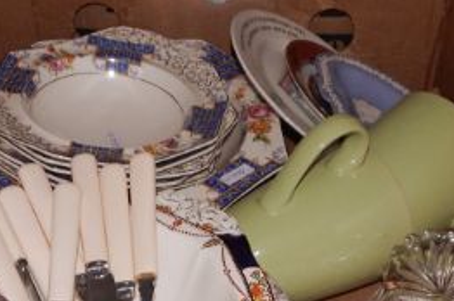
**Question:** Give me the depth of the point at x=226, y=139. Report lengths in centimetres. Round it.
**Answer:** 85 centimetres

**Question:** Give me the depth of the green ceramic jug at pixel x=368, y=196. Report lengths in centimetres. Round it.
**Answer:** 79 centimetres

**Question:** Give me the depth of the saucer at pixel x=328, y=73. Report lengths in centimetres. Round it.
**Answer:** 90 centimetres

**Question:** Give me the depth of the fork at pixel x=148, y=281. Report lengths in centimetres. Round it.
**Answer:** 71 centimetres

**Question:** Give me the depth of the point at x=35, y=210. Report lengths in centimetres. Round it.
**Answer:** 73 centimetres

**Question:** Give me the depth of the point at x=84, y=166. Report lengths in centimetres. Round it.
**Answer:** 74 centimetres

